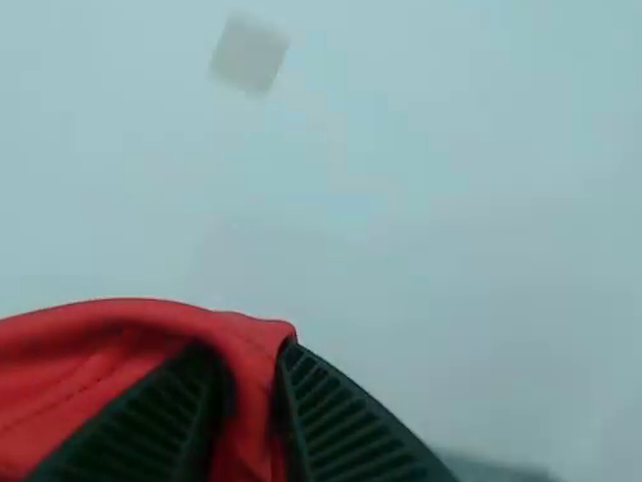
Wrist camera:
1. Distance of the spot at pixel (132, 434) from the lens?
Approximately 3.7 inches.
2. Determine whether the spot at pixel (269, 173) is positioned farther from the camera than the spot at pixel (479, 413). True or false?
False.
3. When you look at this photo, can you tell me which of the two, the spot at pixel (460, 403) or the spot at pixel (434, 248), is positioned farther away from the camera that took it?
The spot at pixel (460, 403) is the more distant one.
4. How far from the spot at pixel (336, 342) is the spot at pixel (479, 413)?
I'd say 9.1 inches.
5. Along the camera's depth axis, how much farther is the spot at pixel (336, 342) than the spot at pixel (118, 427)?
Just about 21.9 inches.
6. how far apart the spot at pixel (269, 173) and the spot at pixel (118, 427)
It comes to 18.7 inches.
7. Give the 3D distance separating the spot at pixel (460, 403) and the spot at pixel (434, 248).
I'd say 8.9 inches.
